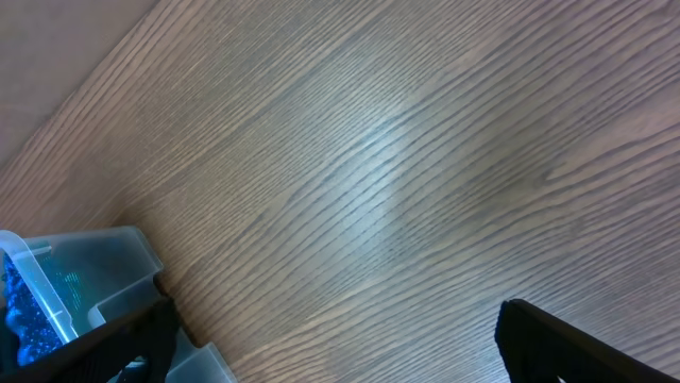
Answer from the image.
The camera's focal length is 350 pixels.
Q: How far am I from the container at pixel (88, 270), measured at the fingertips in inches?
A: 13.4 inches
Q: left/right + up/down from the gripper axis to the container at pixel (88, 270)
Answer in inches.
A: left 9.5 inches, then down 5.4 inches
